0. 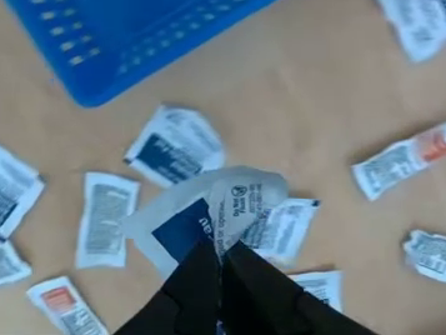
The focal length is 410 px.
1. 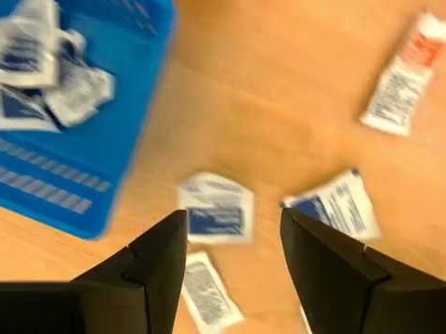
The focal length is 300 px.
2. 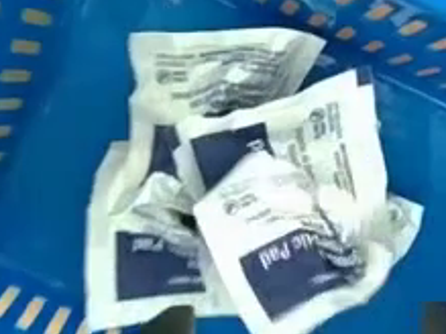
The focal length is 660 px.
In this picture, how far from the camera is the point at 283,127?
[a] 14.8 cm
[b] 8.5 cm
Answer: [a] 14.8 cm
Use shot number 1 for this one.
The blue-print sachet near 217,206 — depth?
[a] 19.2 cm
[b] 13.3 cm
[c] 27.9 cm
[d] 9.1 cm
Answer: [a] 19.2 cm
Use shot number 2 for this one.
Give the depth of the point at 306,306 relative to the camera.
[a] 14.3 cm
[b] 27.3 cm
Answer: [a] 14.3 cm
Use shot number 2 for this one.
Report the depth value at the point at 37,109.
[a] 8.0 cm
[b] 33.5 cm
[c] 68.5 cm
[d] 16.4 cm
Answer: [d] 16.4 cm
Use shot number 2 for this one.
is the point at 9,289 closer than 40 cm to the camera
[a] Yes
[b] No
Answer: [a] Yes
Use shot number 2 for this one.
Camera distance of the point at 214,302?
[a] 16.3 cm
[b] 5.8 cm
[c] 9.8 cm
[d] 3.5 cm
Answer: [a] 16.3 cm
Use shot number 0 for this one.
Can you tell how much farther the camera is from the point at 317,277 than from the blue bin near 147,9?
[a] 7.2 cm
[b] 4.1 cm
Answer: [a] 7.2 cm
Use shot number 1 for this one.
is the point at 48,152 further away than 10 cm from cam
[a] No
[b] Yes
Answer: [b] Yes
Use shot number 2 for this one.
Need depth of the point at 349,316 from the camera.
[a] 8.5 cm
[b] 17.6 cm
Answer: [b] 17.6 cm
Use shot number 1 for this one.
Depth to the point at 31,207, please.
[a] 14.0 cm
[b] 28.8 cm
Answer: [a] 14.0 cm
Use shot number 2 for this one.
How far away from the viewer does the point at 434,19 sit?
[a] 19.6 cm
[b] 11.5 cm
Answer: [b] 11.5 cm
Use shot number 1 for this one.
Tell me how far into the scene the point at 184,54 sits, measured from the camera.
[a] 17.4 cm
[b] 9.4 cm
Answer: [a] 17.4 cm
